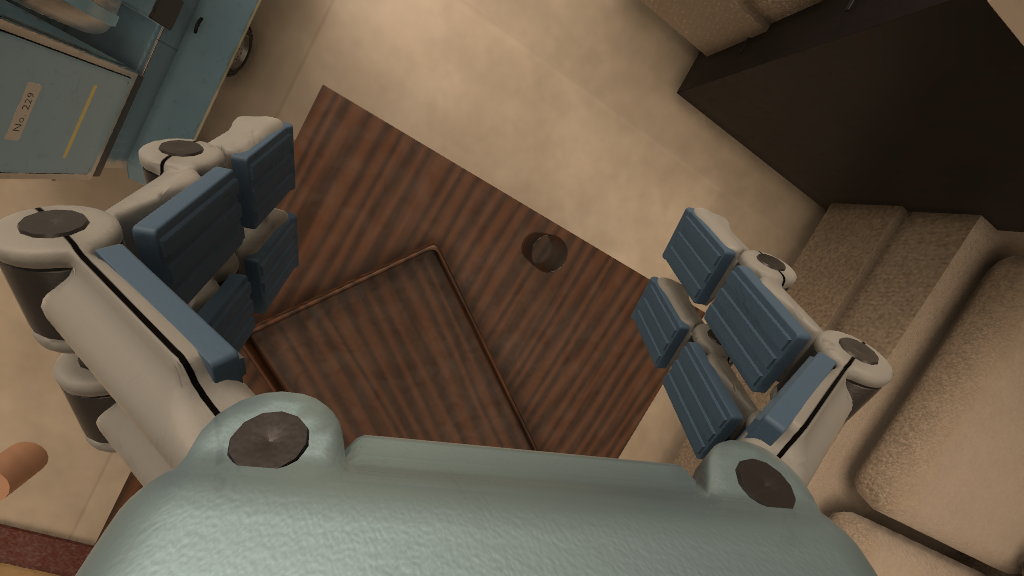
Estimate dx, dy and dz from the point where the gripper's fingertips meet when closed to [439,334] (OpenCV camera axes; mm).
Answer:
(-135, 109, 729)

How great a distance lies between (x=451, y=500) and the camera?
46mm

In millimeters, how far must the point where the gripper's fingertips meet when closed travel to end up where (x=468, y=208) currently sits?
713

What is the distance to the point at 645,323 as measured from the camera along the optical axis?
0.16 m

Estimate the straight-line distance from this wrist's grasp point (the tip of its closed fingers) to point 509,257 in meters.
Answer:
0.74

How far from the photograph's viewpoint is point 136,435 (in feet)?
0.26

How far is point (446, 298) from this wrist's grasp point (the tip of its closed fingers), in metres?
0.73

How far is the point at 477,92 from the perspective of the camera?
1.20 meters

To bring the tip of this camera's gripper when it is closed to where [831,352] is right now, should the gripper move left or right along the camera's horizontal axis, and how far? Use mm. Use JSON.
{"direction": "right", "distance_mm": 74}

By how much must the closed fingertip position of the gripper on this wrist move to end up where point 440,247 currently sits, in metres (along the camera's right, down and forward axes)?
(-0.128, -0.059, 0.701)

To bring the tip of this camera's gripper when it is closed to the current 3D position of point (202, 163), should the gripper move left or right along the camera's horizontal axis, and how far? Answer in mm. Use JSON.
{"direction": "left", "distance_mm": 57}

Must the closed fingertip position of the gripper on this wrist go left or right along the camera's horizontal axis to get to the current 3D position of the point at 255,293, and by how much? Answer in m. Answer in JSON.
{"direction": "left", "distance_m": 0.063}

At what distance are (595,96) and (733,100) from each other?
36.8 cm

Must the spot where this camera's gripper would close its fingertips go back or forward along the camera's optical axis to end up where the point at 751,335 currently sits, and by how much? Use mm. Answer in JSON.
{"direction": "back", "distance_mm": 39}

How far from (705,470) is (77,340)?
89 millimetres

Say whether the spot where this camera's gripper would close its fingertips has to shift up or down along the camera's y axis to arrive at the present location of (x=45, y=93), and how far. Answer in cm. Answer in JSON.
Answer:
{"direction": "up", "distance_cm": 26.0}

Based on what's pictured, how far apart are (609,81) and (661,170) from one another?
307 millimetres

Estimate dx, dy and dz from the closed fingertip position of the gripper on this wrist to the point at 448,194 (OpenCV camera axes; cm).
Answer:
(-11.1, -15.6, 68.3)

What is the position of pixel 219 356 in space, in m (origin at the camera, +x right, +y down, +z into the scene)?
(-0.037, 0.009, 0.057)

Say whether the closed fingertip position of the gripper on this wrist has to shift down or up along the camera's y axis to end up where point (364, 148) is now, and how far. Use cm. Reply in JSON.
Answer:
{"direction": "up", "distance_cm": 22.6}
